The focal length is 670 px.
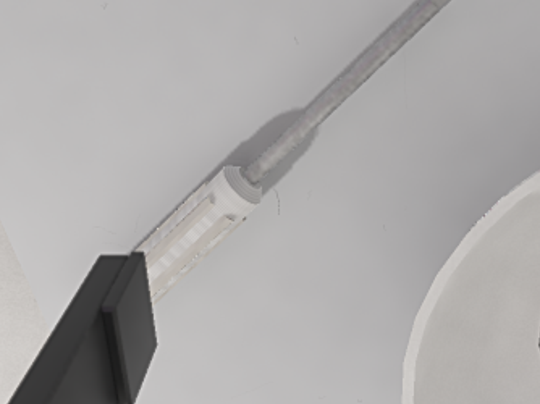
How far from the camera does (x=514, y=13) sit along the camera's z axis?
0.166 meters

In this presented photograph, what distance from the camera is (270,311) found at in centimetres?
21.4

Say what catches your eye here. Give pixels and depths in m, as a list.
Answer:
- screwdriver (241, 185): 0.182 m

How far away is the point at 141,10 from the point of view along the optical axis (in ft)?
0.574

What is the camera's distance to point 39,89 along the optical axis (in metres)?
0.188

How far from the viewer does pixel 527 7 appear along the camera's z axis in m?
0.165

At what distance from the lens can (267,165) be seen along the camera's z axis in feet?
0.593

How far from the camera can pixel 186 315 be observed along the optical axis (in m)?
0.218
